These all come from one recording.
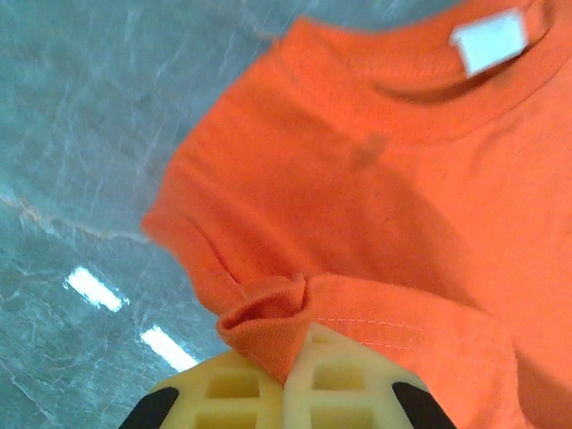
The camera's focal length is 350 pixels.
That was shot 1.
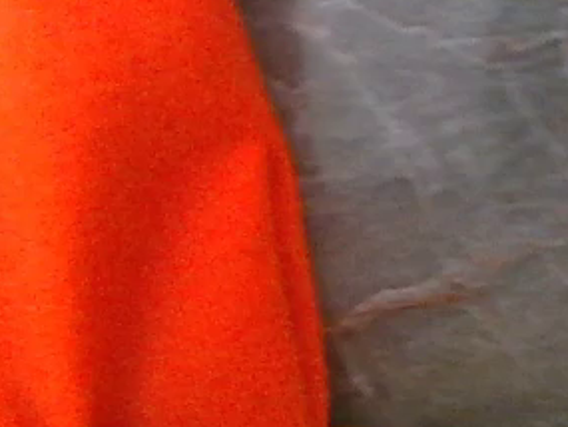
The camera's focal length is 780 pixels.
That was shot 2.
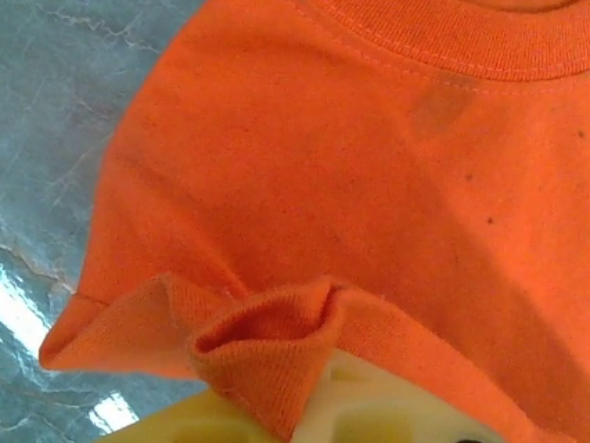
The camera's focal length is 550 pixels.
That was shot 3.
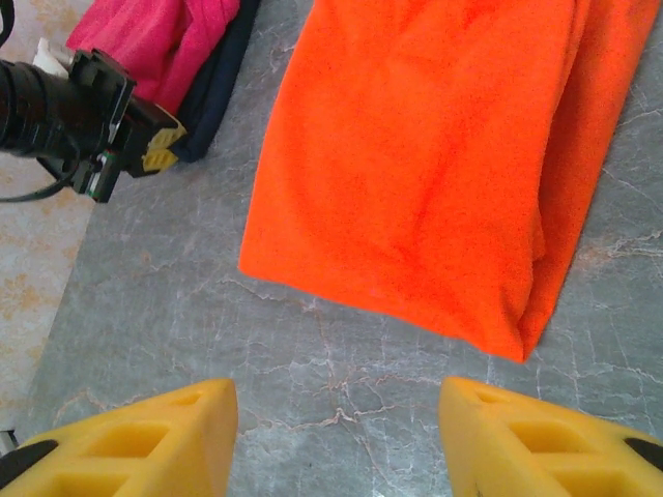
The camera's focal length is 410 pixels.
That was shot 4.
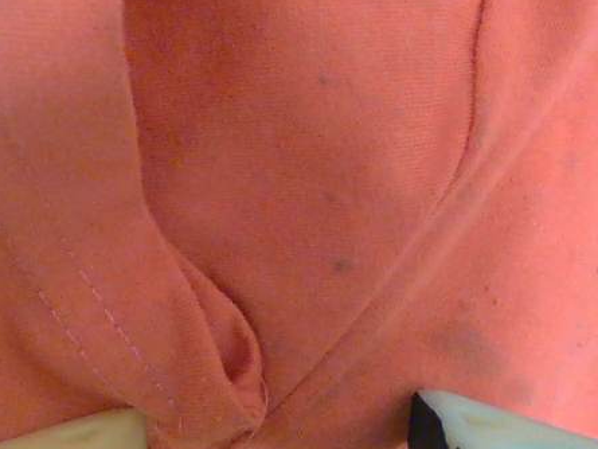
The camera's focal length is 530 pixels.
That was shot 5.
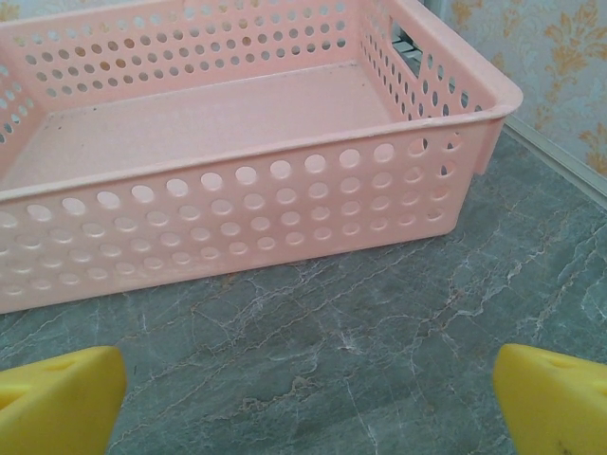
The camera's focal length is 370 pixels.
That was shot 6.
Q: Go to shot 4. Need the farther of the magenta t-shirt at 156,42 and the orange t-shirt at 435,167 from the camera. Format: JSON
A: {"estimate": "magenta t-shirt"}
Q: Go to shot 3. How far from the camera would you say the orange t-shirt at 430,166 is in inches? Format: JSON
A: {"estimate_in": 6.9}
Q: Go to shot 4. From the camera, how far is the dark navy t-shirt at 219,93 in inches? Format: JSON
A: {"estimate_in": 14.3}
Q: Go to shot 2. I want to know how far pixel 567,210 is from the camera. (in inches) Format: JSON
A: {"estimate_in": 3.1}
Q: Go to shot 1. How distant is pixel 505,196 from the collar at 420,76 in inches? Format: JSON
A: {"estimate_in": 3.0}
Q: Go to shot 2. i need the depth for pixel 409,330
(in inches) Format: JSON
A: {"estimate_in": 3.5}
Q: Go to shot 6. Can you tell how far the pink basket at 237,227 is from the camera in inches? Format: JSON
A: {"estimate_in": 7.0}
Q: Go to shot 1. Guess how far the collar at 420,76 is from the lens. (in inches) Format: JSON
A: {"estimate_in": 6.8}
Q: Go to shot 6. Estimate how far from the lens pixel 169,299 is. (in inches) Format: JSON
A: {"estimate_in": 7.9}
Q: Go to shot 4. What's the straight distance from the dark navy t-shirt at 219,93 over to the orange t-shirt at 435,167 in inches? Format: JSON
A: {"estimate_in": 9.9}
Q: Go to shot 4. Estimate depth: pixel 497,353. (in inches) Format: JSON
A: {"estimate_in": 6.8}
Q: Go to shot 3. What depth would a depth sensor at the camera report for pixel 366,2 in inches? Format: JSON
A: {"estimate_in": 6.4}
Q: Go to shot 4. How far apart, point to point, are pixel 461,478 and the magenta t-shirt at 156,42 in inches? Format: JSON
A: {"estimate_in": 15.8}
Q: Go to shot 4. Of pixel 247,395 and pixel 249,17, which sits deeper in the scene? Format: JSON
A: {"estimate": "pixel 249,17"}
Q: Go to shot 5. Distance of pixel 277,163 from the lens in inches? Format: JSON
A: {"estimate_in": 3.4}
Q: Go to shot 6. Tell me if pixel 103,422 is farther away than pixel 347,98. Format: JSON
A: {"estimate": false}
